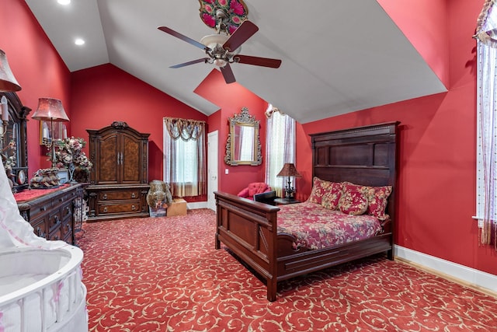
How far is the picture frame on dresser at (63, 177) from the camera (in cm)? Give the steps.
Edges: (63, 168), (63, 184)
Real size ≈ 26.7 cm
Size in pixels = 184 - 168 = 16 px
Focal length ≈ 230 px
Distance from the camera = focal length · real size / size in pixels = 230 · 26.7 / 16 = 383.8 cm
